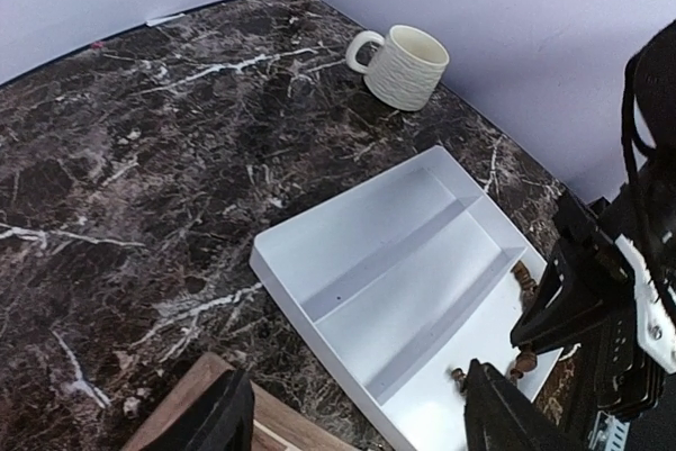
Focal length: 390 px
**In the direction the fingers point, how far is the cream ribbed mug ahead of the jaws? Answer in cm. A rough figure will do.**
approximately 44 cm

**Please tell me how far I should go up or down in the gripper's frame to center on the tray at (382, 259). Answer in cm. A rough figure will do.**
down: 13 cm

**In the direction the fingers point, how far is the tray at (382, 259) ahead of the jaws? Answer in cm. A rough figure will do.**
approximately 24 cm

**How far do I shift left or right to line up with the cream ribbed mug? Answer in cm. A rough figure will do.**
right: 7 cm

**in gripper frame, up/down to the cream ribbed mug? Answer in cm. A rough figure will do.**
up: 3 cm

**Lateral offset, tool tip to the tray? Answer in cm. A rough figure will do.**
right: 3 cm

